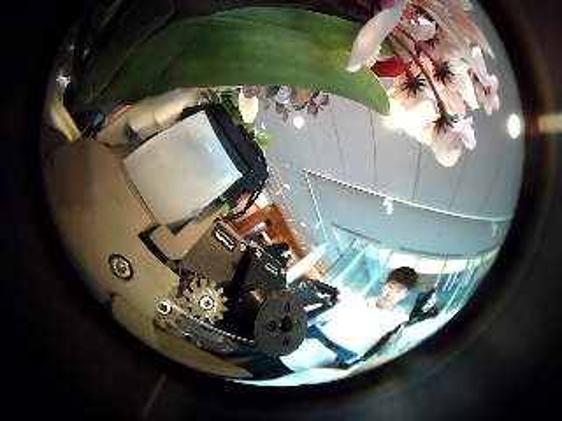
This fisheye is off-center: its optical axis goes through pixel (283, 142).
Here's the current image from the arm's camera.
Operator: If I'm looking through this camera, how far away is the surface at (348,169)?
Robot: The camera is separated from the surface at (348,169) by 1.95 metres.
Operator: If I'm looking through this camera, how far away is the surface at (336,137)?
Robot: The camera is separated from the surface at (336,137) by 1.94 metres.
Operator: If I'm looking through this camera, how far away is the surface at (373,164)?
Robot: The camera is separated from the surface at (373,164) by 1.54 metres.
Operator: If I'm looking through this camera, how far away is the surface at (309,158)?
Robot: The camera is separated from the surface at (309,158) by 2.72 metres.
